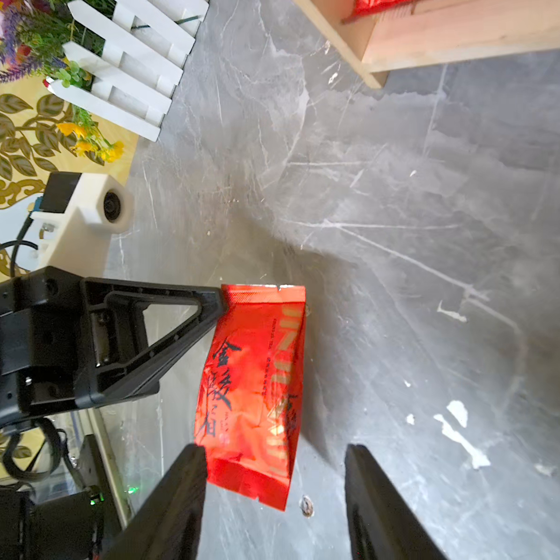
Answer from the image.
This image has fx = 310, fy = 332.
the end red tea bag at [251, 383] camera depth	160 millimeters
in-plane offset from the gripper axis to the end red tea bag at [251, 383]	left by 10 millimeters; down by 27 millimeters
